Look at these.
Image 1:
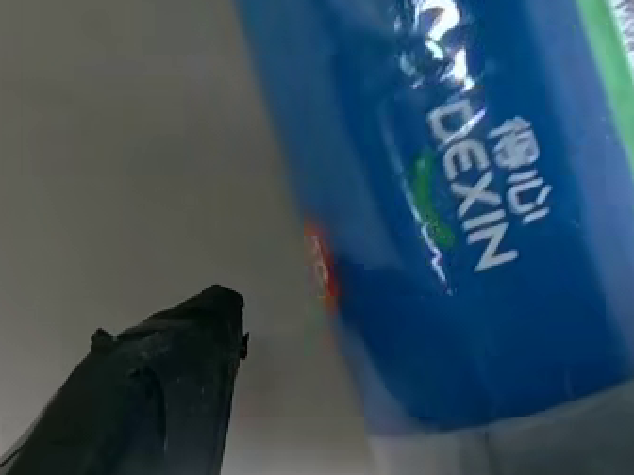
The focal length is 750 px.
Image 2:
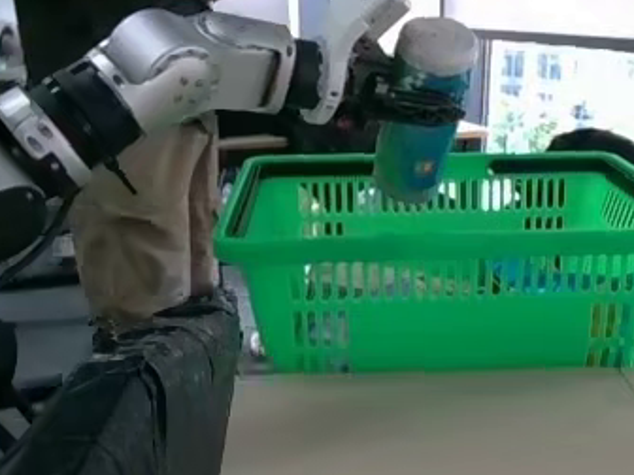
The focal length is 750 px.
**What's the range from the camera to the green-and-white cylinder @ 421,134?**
0.585 m

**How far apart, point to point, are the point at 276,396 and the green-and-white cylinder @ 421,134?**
0.230 m

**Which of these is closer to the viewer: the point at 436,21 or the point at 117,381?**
the point at 117,381

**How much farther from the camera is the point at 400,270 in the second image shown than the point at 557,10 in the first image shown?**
0.495 m

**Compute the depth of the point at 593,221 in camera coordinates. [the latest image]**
0.791 m

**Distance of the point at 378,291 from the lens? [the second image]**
0.587 m

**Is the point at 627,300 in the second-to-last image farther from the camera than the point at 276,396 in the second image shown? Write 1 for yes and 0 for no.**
0

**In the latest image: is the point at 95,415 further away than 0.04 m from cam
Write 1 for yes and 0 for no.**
1

